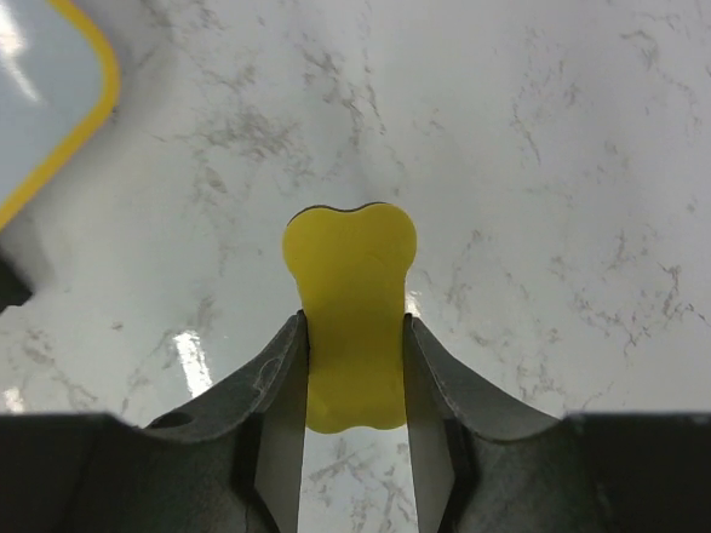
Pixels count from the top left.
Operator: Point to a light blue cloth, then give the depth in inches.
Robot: Not in view.
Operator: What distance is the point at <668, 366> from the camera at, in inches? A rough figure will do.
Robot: 9 in.
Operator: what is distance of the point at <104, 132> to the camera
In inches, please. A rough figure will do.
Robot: 9 in.
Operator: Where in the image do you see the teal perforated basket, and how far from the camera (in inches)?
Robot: Not in view.
